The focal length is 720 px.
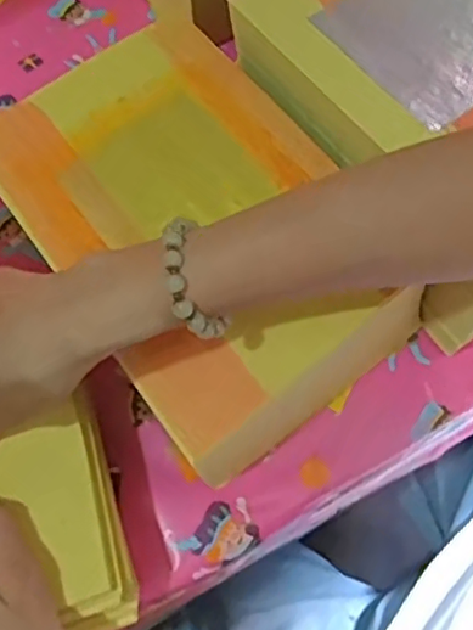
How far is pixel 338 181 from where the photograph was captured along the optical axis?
0.298 metres

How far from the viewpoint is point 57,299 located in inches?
12.49

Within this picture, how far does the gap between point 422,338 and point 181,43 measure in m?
0.244

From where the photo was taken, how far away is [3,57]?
558 mm

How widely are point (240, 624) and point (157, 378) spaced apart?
0.318 m

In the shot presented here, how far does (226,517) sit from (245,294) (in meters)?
0.171

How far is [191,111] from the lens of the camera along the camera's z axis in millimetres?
419

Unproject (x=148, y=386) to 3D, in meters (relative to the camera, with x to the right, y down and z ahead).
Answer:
(-0.042, 0.032, 0.368)

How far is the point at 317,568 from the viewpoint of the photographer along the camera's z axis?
63.4 centimetres

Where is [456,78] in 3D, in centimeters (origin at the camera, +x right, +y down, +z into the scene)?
(12.2, -13.1, 37.4)

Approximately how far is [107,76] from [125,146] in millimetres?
55

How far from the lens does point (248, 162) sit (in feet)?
1.327

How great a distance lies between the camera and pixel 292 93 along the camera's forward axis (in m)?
0.410

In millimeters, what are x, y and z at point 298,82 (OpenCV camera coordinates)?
(35, -134, 395)

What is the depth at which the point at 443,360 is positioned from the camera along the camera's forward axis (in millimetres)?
456

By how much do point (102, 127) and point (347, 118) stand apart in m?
0.149

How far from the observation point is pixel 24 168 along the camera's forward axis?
0.412m

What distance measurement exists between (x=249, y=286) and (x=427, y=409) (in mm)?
189
